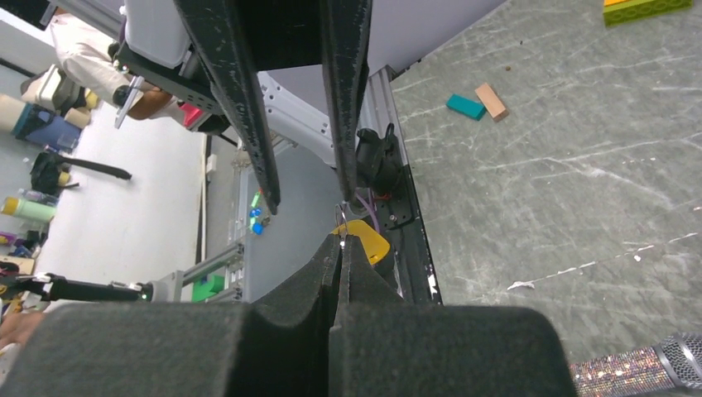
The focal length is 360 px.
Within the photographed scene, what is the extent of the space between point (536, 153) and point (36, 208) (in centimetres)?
263.3

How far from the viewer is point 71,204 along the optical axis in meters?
2.18

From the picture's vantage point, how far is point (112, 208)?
233.6 cm

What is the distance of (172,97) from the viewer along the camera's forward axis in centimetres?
143.8

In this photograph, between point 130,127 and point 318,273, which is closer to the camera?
point 318,273

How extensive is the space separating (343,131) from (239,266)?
865mm

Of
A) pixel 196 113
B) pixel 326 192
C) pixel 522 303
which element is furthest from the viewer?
pixel 196 113

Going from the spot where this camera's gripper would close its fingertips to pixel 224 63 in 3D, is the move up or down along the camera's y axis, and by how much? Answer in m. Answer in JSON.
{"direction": "up", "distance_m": 0.065}

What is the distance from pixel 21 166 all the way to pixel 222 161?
4.088 feet

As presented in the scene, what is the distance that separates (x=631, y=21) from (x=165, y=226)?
2.74 meters

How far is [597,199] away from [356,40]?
467 millimetres

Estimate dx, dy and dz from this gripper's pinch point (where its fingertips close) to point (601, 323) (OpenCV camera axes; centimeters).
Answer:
(29.4, 13.1, 27.1)

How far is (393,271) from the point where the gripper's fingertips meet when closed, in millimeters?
490

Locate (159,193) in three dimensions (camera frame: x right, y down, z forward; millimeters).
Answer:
(-1461, -27, 2634)

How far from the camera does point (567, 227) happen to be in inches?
18.85

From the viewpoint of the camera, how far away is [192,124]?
1446 mm

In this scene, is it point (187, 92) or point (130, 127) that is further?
point (130, 127)

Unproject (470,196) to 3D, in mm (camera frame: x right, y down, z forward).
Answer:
(185, -1, 587)

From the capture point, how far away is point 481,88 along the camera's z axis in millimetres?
629

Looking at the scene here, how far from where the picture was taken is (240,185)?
106.6 cm

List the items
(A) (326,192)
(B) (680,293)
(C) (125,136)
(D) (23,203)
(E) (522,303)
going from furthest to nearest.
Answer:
1. (C) (125,136)
2. (D) (23,203)
3. (A) (326,192)
4. (E) (522,303)
5. (B) (680,293)

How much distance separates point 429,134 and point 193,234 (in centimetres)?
245.5

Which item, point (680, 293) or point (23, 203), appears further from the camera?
point (23, 203)

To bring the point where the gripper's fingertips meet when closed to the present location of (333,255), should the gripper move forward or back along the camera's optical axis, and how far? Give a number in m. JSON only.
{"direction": "back", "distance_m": 0.034}

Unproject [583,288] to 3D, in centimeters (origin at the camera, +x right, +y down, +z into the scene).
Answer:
(28.2, 11.4, 44.4)

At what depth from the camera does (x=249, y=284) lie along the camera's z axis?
2.863 feet

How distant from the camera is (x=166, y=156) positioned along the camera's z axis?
2.84 meters
